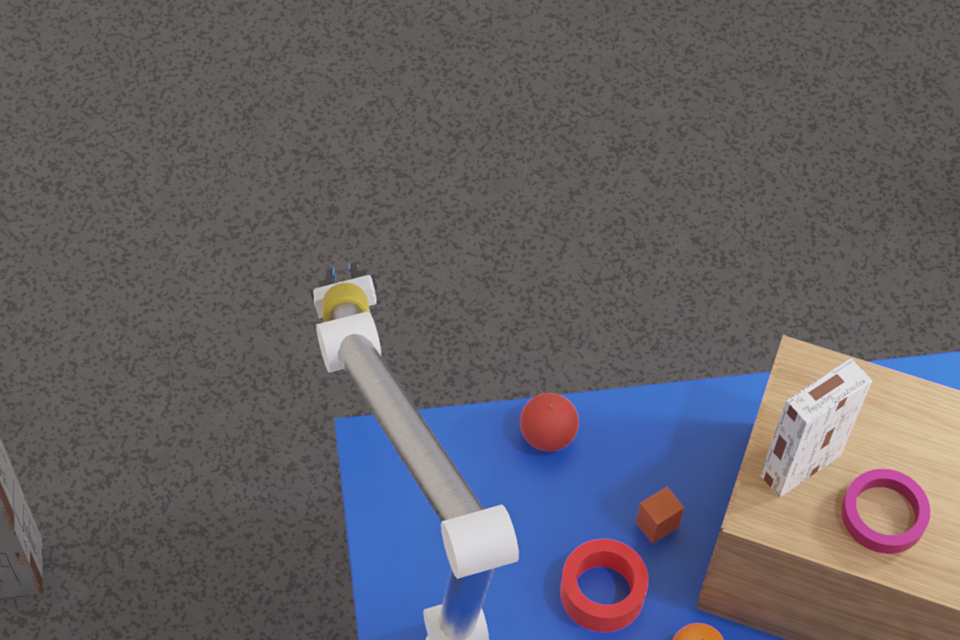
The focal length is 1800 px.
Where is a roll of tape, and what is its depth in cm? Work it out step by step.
Pixel: (899, 486)
Edge pixels: (847, 492), (924, 530)
Size in the image = sqrt((924 - 847)**2 + (530 - 492)**2) = 86 px
Actual size ~ 10.0 cm
Distance from the camera = focal length * actual size / size in the image = 1800 * 10.0 / 86 = 209.3 cm
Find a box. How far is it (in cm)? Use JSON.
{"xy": [815, 427], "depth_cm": 205.9}
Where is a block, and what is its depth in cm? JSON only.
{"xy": [659, 515], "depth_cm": 236.3}
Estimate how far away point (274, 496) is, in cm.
331.4
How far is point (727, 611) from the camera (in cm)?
233.2
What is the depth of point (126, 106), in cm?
379.2
